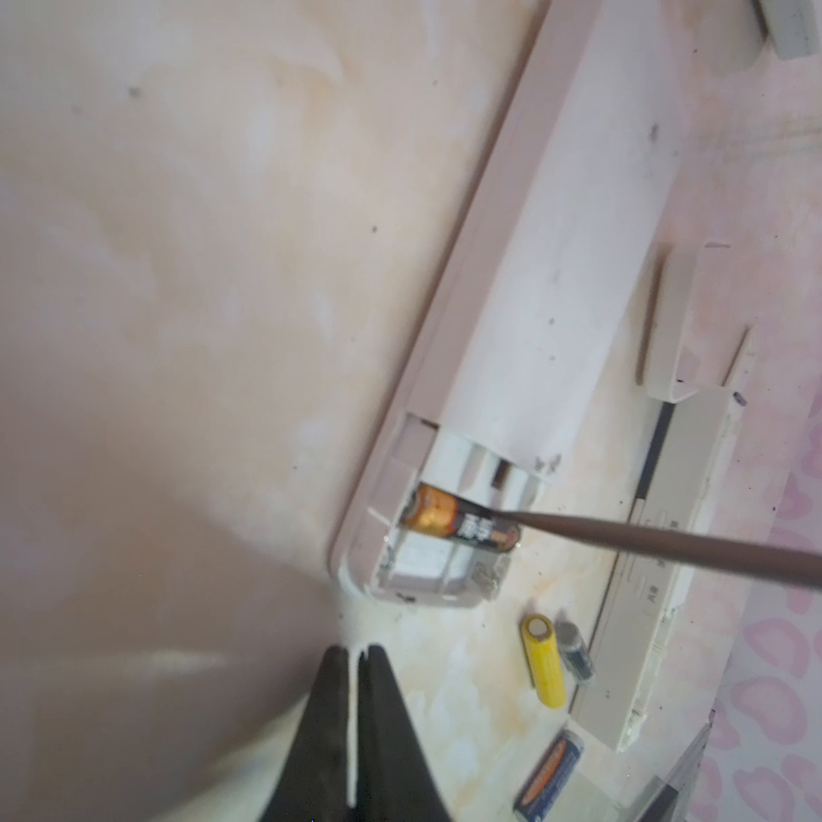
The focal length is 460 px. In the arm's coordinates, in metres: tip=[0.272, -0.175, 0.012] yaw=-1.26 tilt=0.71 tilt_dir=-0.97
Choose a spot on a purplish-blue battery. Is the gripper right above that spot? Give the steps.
Purplish-blue battery: pixel (552, 776)
Spot straight below the gripper: (330, 658)
Gap right in the image ≈ 0.114 m
Gap up in the image ≈ -0.120 m
Image right, in the arm's axes = (cos(yaw), sin(yaw)) = (cos(-1.26), sin(-1.26)) = (0.306, -0.952)
Image up, in the arm's axes = (-sin(yaw), cos(yaw)) = (0.952, 0.306)
Move = gap right × image right + gap up × image up = 0.114 × (0.306, -0.952) + (-0.120) × (0.952, 0.306) = (-0.079, -0.145) m
New position = tip + move = (0.272, -0.175) + (-0.079, -0.145) = (0.193, -0.320) m
Distance to move = √((-0.079)² + (-0.145)²) = 0.165 m
Lined up (within 0.02 m)? 0.165 ≥ 0.02, so no
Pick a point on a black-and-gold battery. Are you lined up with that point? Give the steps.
Black-and-gold battery: pixel (463, 528)
Spot straight below the gripper: (330, 658)
Gap right in the image ≈ 0.024 m
Gap up in the image ≈ 0.027 m
Image right, in the arm's axes = (cos(yaw), sin(yaw)) = (cos(-1.26), sin(-1.26)) = (0.306, -0.952)
Image up, in the arm's axes = (-sin(yaw), cos(yaw)) = (0.952, 0.306)
Move = gap right × image right + gap up × image up = 0.024 × (0.306, -0.952) + 0.027 × (0.952, 0.306) = (0.033, -0.015) m
New position = tip + move = (0.272, -0.175) + (0.033, -0.015) = (0.305, -0.190) m
Distance to move = √(0.033² + (-0.015)²) = 0.036 m
Lined up (within 0.02 m)? 0.036 ≥ 0.02, so no
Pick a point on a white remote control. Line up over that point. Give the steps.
White remote control: pixel (552, 305)
Spot straight below the gripper: (330, 658)
Gap right in the image ≈ 0.041 m
Gap up in the image ≈ 0.069 m
Image right, in the arm's axes = (cos(yaw), sin(yaw)) = (cos(-1.26), sin(-1.26)) = (0.306, -0.952)
Image up, in the arm's axes = (-sin(yaw), cos(yaw)) = (0.952, 0.306)
Move = gap right × image right + gap up × image up = 0.041 × (0.306, -0.952) + 0.069 × (0.952, 0.306) = (0.078, -0.018) m
New position = tip + move = (0.272, -0.175) + (0.078, -0.018) = (0.350, -0.193) m
Distance to move = √(0.078² + (-0.018)²) = 0.080 m
Already lined up (within 0.02 m)? 0.080 ≥ 0.02, so no
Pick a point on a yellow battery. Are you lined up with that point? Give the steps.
Yellow battery: pixel (545, 672)
Spot straight below the gripper: (330, 658)
Gap right in the image ≈ 0.088 m
Gap up in the image ≈ -0.051 m
Image right, in the arm's axes = (cos(yaw), sin(yaw)) = (cos(-1.26), sin(-1.26)) = (0.306, -0.952)
Image up, in the arm's axes = (-sin(yaw), cos(yaw)) = (0.952, 0.306)
Move = gap right × image right + gap up × image up = 0.088 × (0.306, -0.952) + (-0.051) × (0.952, 0.306) = (-0.022, -0.099) m
New position = tip + move = (0.272, -0.175) + (-0.022, -0.099) = (0.250, -0.274) m
Distance to move = √((-0.022)² + (-0.099)²) = 0.101 m
Lined up (within 0.02 m)? 0.101 ≥ 0.02, so no
